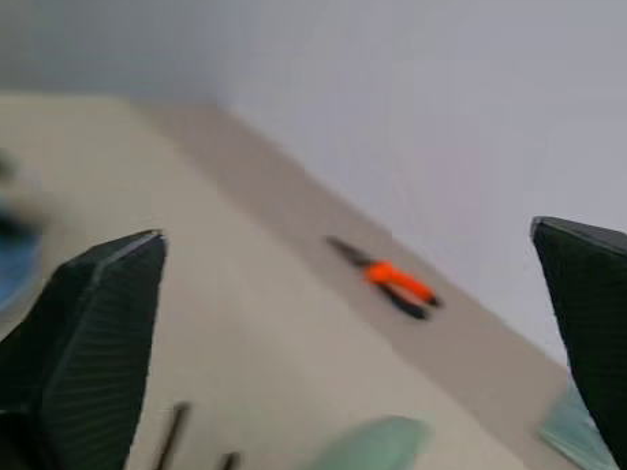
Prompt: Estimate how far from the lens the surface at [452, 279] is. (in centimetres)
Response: about 68.5 cm

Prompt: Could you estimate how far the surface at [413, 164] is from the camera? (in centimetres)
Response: about 70.0 cm

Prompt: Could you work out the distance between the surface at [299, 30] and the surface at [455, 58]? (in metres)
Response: about 0.247 m

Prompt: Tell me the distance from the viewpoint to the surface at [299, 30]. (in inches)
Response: about 30.7 in

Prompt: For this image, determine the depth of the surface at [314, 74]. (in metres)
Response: about 0.775 m

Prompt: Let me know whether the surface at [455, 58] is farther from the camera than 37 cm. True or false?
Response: true

